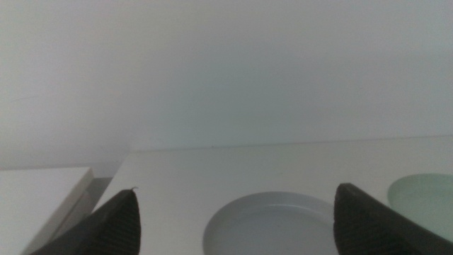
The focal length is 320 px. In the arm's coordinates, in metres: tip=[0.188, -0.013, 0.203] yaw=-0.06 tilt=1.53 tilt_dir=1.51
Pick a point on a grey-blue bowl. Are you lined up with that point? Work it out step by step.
Grey-blue bowl: at (272, 227)
Going straight down, the gripper lands: below the picture
Offset right in the picture ≈ 0.054 m
Offset up in the picture ≈ 0.240 m
Picture right, in the arm's axes = (cos(yaw), sin(yaw)) = (cos(-0.06), sin(-0.06)) = (0.998, -0.060)
Picture up, in the arm's axes = (-sin(yaw), cos(yaw)) = (0.060, 0.998)
Move = offset right × picture right + offset up × picture up = 0.054 × (0.998, -0.060) + 0.240 × (0.060, 0.998) = (0.068, 0.236) m
Target = tip + move = (0.188, -0.013) + (0.068, 0.236) = (0.256, 0.223) m
Distance to move = √(0.068² + 0.236²) = 0.246 m
Lined up (within 0.02 m)? 0.246 ≥ 0.02, so no
